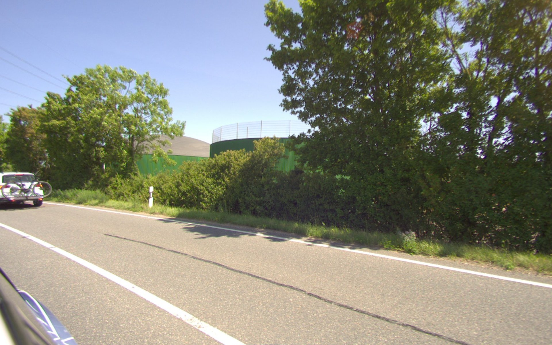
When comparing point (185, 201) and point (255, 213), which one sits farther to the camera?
point (185, 201)

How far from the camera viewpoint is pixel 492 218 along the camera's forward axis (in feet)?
19.9

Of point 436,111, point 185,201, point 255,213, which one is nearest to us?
point 436,111

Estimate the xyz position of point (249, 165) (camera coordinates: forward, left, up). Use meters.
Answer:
(11.50, 0.89, 0.23)

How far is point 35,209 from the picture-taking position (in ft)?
42.2

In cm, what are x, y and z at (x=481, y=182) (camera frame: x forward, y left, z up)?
(630, -461, -25)

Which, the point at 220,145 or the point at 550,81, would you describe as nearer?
the point at 550,81

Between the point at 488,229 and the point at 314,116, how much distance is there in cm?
609

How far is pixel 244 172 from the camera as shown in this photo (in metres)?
11.6

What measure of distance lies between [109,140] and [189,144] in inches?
806

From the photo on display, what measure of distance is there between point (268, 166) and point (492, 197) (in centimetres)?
713

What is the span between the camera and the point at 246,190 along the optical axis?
11.0m

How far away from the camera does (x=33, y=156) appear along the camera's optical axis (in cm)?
2249

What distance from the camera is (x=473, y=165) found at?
21.8 ft

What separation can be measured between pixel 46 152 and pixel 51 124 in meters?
4.74

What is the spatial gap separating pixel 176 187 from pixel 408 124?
1032 centimetres

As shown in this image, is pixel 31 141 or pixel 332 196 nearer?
pixel 332 196

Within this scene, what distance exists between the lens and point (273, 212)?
10001 mm

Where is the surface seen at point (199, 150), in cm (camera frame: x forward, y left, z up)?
(4002, 1002, 281)

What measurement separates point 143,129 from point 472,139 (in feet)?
56.1

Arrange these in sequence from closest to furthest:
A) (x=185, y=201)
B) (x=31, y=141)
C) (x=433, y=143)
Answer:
(x=433, y=143)
(x=185, y=201)
(x=31, y=141)

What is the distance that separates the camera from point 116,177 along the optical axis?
57.5 ft

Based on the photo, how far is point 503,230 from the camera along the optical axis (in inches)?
238
